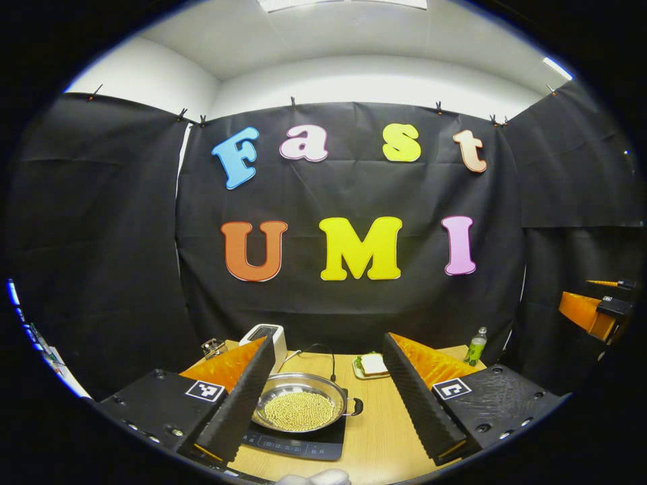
The distance from the camera to the surface at x=395, y=249 comes out to 87 centimeters.
The surface at x=320, y=118 lies at roughly 93 centimeters from the camera.
In camera coordinates, the surface at x=358, y=131 has a depth of 91 centimeters.
Judging by eye, the surface at x=463, y=233 is 84 centimeters from the camera.
The surface at x=237, y=161 appears at a camera distance of 94 centimeters.
Relative to the camera, the surface at x=354, y=195 sits at a depth of 90 centimeters.
Looking through the camera, the surface at x=434, y=139 is about 88 centimeters away.
